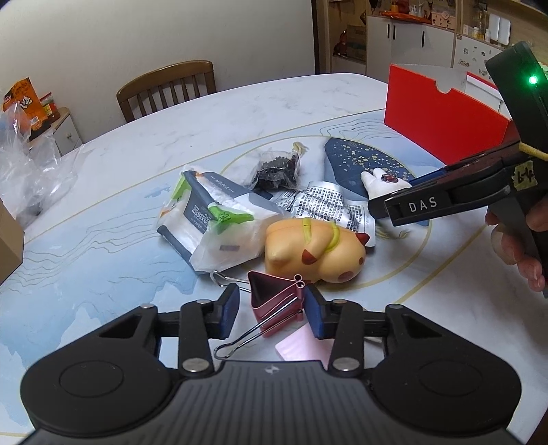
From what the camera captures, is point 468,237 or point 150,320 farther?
point 468,237

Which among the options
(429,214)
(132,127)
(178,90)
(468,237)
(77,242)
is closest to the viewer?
(429,214)

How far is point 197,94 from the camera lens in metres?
1.053

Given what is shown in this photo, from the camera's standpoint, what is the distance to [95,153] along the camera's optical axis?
0.422 metres

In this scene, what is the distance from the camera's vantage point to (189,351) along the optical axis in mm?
66

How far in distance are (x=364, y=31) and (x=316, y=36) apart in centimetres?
76.9

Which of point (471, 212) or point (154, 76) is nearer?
point (471, 212)

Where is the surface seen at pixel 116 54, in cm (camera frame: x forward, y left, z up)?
(76.5, 66.9, 75.3)

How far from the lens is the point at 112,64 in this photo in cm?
78.7

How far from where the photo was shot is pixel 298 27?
3.378 feet

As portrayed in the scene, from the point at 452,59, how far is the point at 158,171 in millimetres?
2203

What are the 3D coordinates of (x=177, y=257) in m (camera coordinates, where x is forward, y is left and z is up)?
(0.224, 0.086, -0.027)

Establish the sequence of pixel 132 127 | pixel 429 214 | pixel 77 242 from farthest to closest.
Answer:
pixel 132 127 > pixel 77 242 > pixel 429 214

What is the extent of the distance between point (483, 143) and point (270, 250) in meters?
0.288

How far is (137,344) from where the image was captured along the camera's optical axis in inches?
2.54

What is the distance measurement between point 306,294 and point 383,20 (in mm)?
2685

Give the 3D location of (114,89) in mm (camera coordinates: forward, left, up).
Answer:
(866, 705, 623)

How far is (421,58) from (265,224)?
235.3 centimetres

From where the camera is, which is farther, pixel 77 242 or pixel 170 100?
pixel 170 100

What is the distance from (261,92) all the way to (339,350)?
1.877ft

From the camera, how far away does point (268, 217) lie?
19.4 cm

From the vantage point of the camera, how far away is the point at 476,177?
0.104 metres

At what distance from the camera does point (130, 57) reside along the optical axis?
2.658 feet
